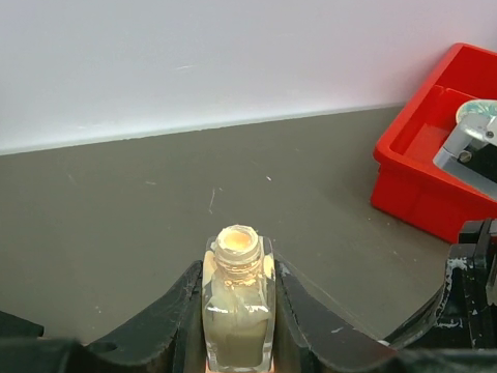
Operator: Width of the bottle greater than 9 mm? Yes or no?
Robot: Yes.
Operator: How far into the scene is the bottle, counting from the camera?
Robot: 109 mm.
